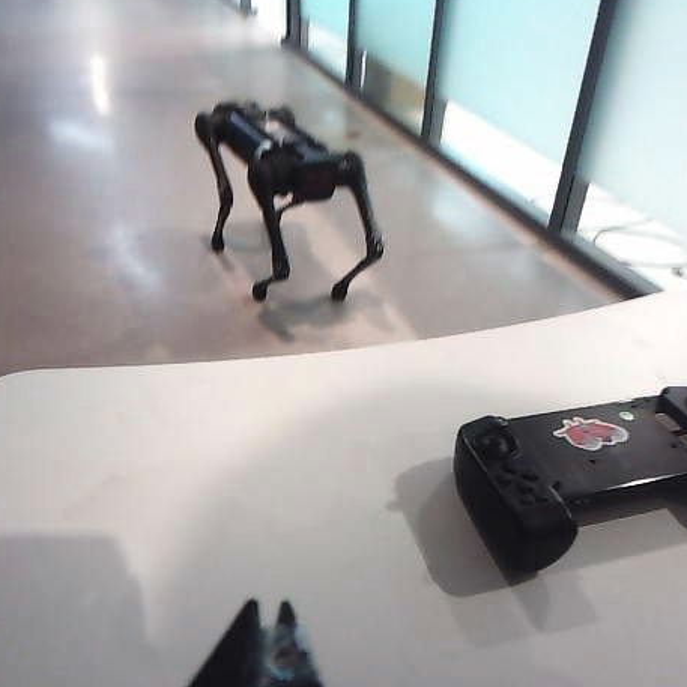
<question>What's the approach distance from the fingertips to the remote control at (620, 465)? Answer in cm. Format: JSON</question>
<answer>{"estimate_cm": 29.9}</answer>
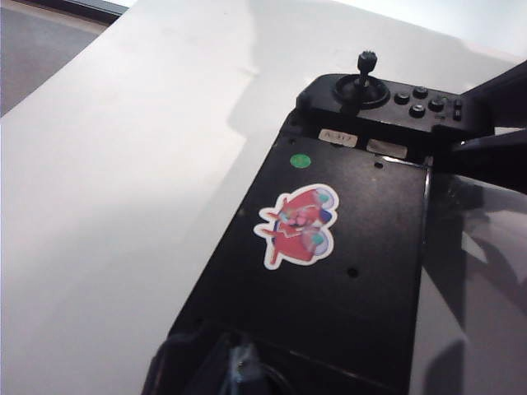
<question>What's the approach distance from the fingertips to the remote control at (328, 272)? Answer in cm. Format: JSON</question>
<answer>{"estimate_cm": 5.0}</answer>
